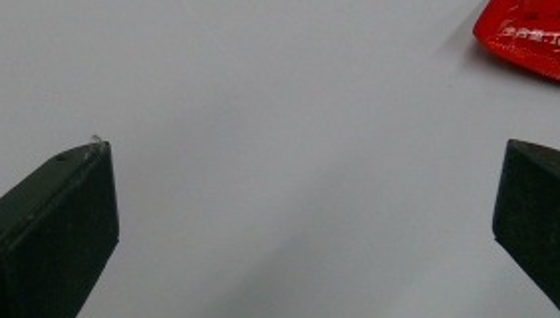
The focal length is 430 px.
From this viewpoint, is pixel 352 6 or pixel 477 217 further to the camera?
pixel 352 6

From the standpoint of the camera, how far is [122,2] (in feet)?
0.82

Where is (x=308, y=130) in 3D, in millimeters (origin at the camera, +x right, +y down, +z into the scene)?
(13, -13, 197)

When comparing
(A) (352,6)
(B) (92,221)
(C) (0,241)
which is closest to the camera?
(C) (0,241)

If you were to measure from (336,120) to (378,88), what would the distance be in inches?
1.18

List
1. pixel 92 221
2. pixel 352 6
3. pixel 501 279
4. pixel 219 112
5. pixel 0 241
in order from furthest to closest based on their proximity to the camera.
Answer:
pixel 352 6
pixel 219 112
pixel 501 279
pixel 92 221
pixel 0 241

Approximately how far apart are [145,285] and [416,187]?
4.42 inches

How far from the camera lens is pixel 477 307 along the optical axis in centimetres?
15.4

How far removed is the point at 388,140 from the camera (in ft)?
0.64

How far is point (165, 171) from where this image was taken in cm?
18.3

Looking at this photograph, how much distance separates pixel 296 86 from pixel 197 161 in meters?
0.06

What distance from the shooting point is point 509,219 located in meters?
0.09

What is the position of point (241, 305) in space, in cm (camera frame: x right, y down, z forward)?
(-1.4, 5.1, 15.3)

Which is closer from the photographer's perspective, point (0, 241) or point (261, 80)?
point (0, 241)

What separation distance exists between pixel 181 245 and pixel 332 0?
0.17 m

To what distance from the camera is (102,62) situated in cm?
22.1

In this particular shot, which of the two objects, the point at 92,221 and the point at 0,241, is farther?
the point at 92,221

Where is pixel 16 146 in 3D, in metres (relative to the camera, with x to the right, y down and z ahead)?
(-0.120, -0.006, 0.189)

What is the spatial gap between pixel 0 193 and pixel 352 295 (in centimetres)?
14.8

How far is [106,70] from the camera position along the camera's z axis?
21.8 centimetres

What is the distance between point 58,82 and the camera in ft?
0.70

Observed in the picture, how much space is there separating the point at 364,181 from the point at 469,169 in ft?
0.15

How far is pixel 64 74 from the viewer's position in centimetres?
21.6
